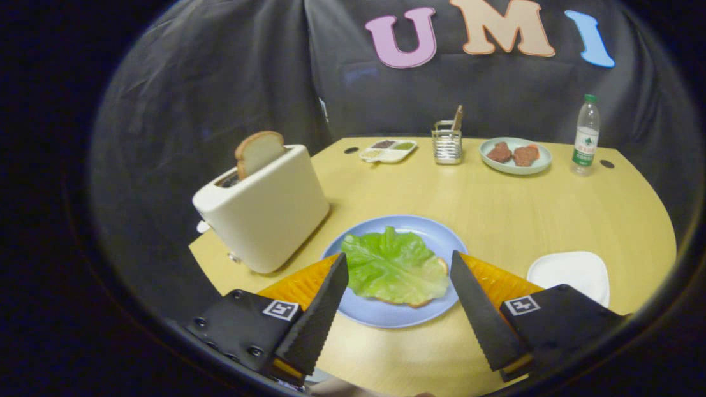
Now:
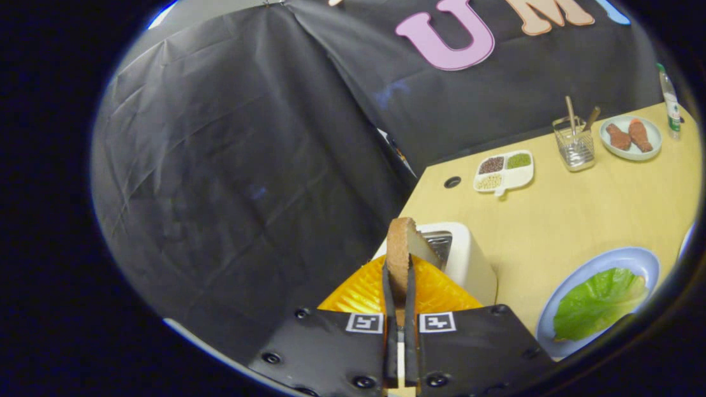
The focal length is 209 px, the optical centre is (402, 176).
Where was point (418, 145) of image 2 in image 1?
[341, 117]
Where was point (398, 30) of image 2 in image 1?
[367, 25]
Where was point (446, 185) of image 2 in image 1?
[346, 151]
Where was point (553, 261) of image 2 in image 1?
[369, 212]
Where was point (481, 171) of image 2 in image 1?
[373, 146]
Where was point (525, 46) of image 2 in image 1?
[464, 62]
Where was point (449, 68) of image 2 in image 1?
[391, 65]
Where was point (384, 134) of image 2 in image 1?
[322, 103]
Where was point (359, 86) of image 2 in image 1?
[320, 59]
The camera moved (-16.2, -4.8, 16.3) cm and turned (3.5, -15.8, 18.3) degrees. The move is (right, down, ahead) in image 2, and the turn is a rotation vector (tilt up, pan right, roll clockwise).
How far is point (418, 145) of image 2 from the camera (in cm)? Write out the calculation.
Same point in image 1: (341, 117)
Lens distortion: too large to triangulate
Depth ~ 88.2 cm
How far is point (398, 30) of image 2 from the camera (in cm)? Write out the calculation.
Same point in image 1: (367, 25)
Lens distortion: too large to triangulate
Depth ~ 61.0 cm
